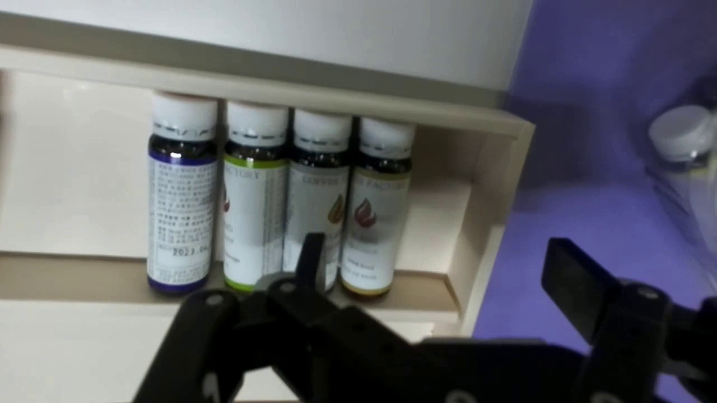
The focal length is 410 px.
The yellow-banded end bottle at (376,224) measures 1.0in across.
As the crow flies, the green-banded bottle at (255,219) to the yellow-banded end bottle at (376,224) is 1.9in.
Along its longest axis, the blue-banded bottle at (182,212) measures 3.2in.
The camera is separated from the blue-banded bottle at (182,212) by 6.1in.
The yellow-banded end bottle at (376,224) is at a depth of 6.8in.
